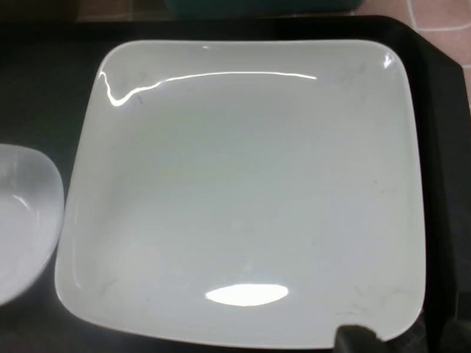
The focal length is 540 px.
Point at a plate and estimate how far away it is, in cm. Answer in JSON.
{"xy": [243, 236], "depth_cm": 37.2}
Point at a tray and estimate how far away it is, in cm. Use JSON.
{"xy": [21, 344], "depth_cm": 35.8}
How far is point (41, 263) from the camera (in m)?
0.348
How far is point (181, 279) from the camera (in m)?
0.363
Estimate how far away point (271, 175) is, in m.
0.390
